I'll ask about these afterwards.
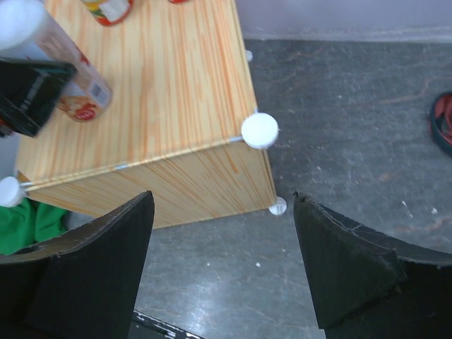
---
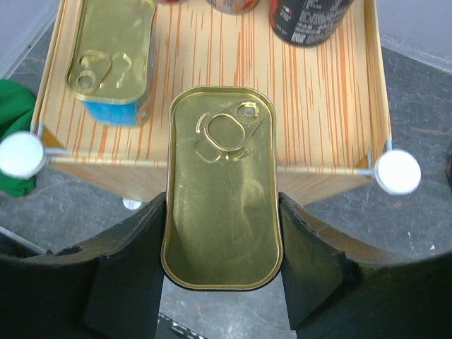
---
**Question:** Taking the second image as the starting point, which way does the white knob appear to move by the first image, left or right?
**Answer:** left

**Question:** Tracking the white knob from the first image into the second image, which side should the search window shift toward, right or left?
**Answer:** right

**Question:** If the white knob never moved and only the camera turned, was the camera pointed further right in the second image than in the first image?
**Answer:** no

